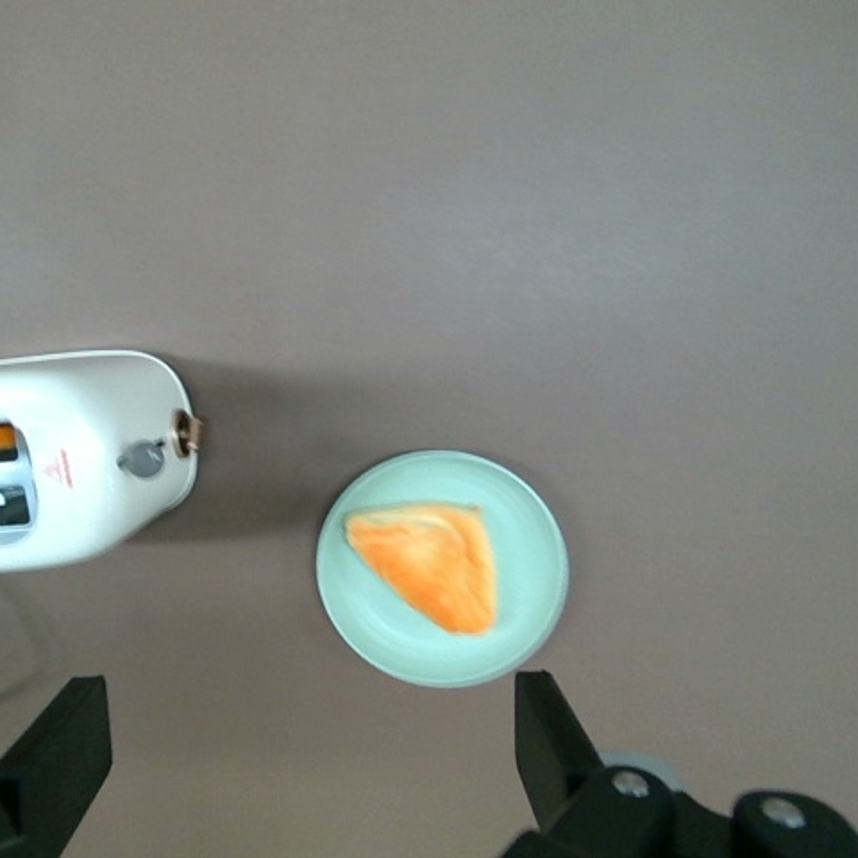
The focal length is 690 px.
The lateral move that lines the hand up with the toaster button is 129mm left.
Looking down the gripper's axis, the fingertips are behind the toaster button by 278mm.
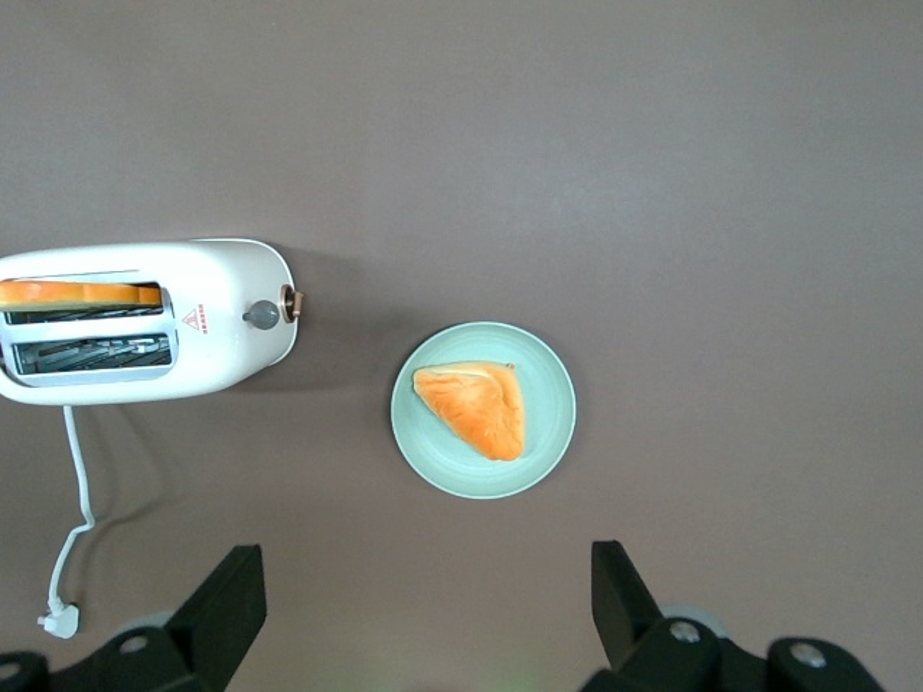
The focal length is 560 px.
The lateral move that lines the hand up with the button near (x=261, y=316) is 161mm left.
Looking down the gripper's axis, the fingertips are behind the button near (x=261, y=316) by 307mm.
